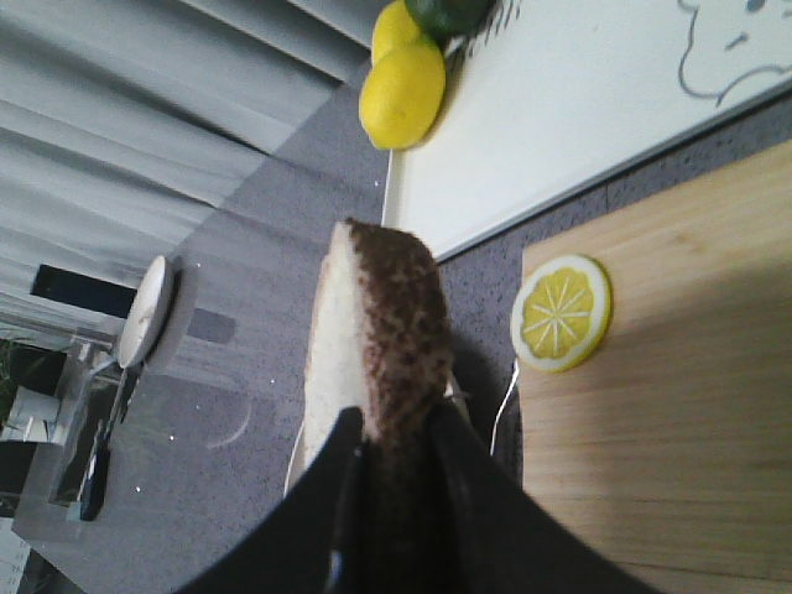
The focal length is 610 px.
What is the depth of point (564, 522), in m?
0.25
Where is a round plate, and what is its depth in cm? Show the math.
Location: (150, 306)
Edges: (127, 367), (166, 262)
Apparent size = √((166 - 127)² + (367 - 262)²) = 112 px
True size ≈ 19.0 cm
Distance = focal length × true size / apparent size = 610 × 19.0 / 112 = 103.5 cm
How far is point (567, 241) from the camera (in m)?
0.30
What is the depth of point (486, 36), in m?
0.47
